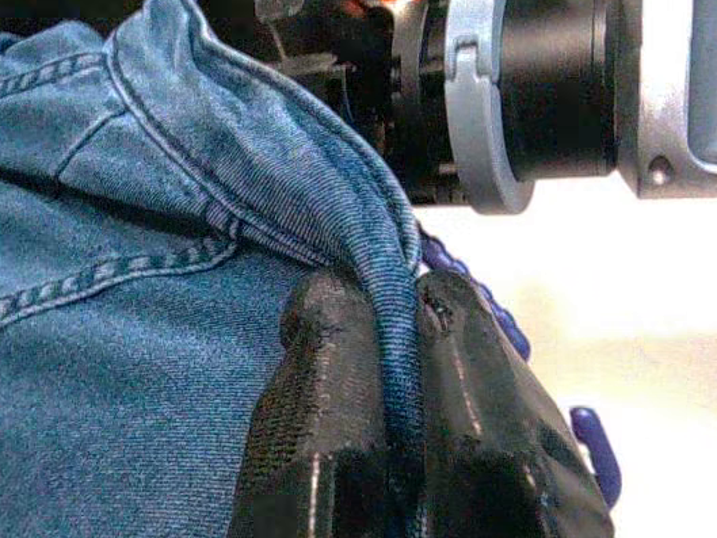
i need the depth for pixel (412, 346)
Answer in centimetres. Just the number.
8.0
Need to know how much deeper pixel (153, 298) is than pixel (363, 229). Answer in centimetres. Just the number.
2.4
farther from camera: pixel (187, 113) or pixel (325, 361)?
pixel (187, 113)
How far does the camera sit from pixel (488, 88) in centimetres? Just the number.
12.1
